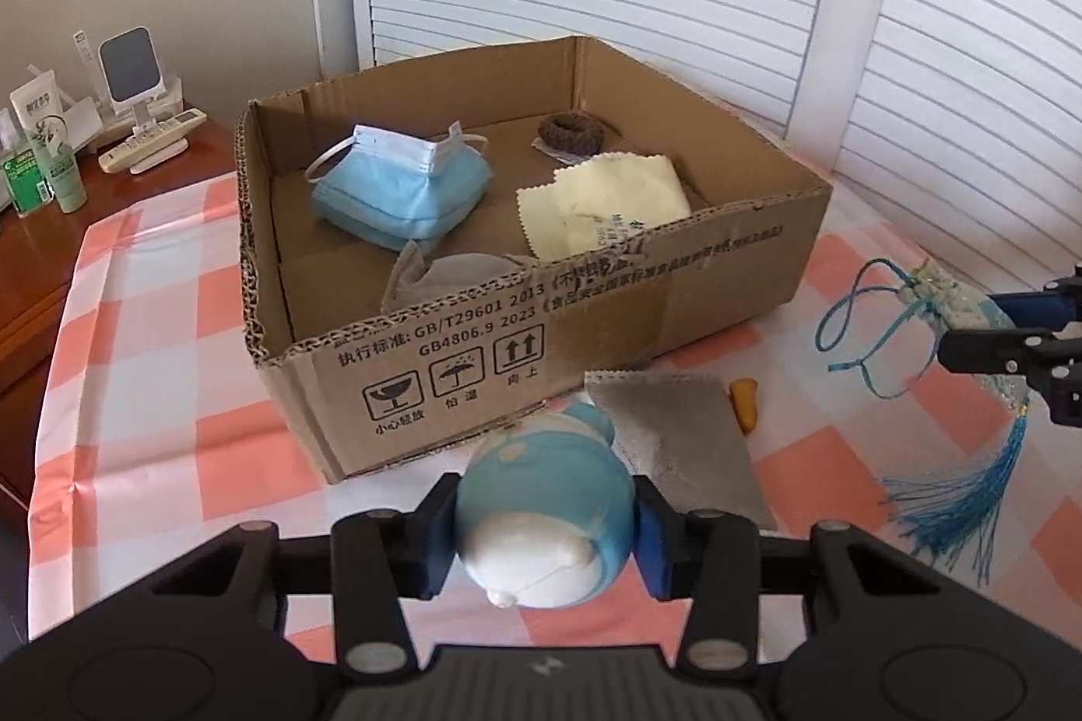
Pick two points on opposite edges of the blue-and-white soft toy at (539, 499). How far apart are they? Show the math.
Actual size: about 4.2 cm
Opposite edges: (512, 424), (576, 603)
Apparent size = sqrt((576 - 512)^2 + (603 - 424)^2) = 190 px
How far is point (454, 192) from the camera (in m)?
0.277
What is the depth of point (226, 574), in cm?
7.8
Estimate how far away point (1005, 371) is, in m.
0.171
